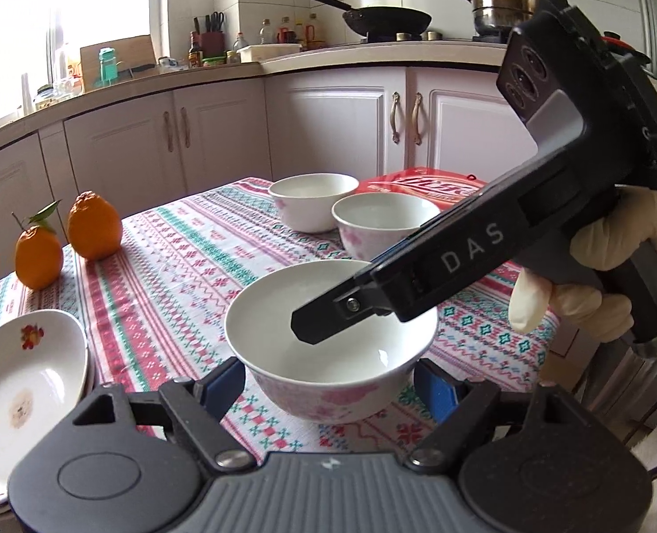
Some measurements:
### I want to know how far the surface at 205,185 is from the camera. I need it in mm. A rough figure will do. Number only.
1124

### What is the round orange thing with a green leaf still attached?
An orange or similar citrus fruit

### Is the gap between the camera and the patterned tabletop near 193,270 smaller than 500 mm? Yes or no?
yes

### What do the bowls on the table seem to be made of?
They look like glazed ceramic or porcelain.

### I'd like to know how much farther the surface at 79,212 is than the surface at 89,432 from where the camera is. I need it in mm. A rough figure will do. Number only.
276

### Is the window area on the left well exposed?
No, it is overexposed and looks washed out to white.

